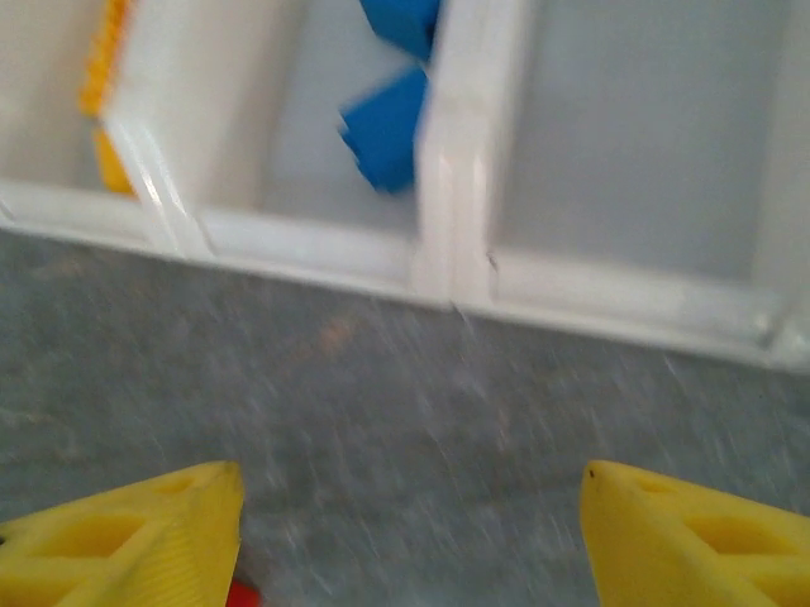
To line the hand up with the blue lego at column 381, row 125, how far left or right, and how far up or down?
Left 0.012 m; up 0.048 m

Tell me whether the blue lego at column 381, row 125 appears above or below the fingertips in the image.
Above

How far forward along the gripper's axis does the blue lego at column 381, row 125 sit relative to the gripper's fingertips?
0.144 m

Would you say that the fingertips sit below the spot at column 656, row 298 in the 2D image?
Yes

